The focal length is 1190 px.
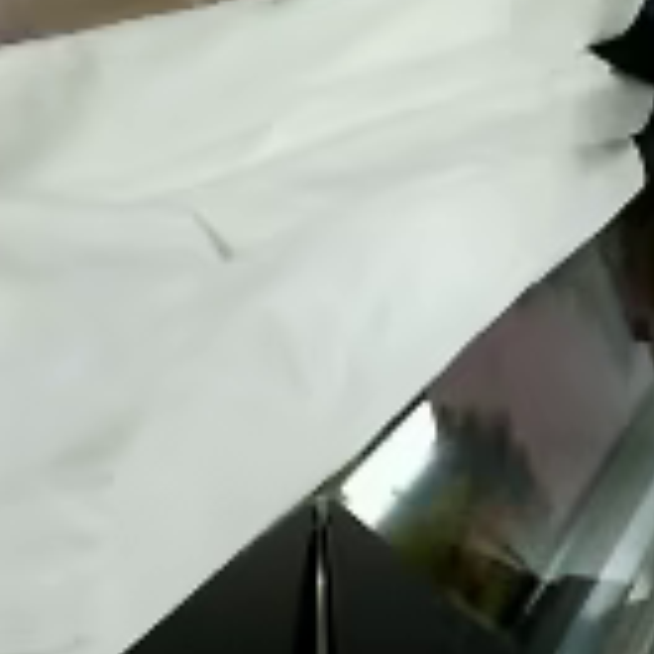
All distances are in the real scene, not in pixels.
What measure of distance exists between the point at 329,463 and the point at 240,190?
119 millimetres

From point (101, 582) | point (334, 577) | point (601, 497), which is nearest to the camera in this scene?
point (334, 577)

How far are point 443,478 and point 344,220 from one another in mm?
159

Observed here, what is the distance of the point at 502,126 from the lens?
24.38 inches

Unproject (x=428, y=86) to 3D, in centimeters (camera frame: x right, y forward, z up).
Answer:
(4.7, 55.4, 11.1)

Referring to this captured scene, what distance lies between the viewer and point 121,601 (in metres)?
0.38

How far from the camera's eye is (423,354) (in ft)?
1.79

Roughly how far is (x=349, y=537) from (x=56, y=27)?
273mm

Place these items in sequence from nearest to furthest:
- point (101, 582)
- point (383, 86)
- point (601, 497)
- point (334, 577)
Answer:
point (334, 577) → point (101, 582) → point (383, 86) → point (601, 497)

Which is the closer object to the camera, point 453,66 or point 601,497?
point 453,66

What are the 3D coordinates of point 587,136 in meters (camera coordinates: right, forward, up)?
(0.153, 0.707, 0.113)

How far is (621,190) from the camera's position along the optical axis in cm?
75.4

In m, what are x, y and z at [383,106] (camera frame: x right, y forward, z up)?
(0.025, 0.523, 0.096)

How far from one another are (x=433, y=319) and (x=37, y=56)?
25.2cm

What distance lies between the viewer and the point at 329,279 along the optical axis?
47.9 centimetres

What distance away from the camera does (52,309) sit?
1.157 feet

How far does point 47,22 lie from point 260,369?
0.14m

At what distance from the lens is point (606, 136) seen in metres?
0.73

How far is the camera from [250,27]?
17.14 inches

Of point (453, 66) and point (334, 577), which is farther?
point (453, 66)

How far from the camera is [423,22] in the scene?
0.54 m

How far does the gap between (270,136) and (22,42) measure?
0.367 ft

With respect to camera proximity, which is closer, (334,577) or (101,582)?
(334,577)
